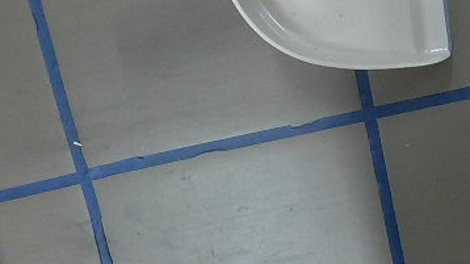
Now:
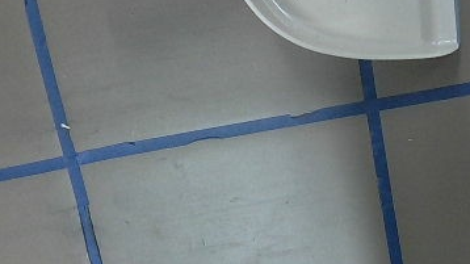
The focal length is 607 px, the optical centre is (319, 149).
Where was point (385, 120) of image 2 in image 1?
[382, 127]
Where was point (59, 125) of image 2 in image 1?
[72, 143]
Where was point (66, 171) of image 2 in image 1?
[79, 186]
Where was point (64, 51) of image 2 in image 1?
[75, 73]
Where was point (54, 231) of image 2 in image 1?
[69, 245]
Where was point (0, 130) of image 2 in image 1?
[16, 150]
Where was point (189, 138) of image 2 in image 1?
[195, 151]
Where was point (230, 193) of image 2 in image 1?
[236, 203]
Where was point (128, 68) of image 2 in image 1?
[135, 87]
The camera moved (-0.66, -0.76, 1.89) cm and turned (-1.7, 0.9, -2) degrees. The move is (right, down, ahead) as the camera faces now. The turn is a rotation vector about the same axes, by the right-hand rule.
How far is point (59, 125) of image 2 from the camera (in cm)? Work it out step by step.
Match in image 1: (72, 143)
Lens distortion: small
With the camera's turn undone = (72, 143) rotated by (1.7, -0.9, 2) degrees = (61, 116)
Parallax in y = 116 − 125 = -9 px, too small to triangulate
Depth by eye ≈ 46.6 cm
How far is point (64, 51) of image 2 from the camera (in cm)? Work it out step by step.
Match in image 1: (75, 73)
Lens distortion: small
With the camera's turn undone = (75, 73) rotated by (1.7, -0.9, 2) degrees = (66, 45)
Parallax in y = 45 − 51 = -6 px, too small to triangulate
Depth by eye ≈ 45.9 cm
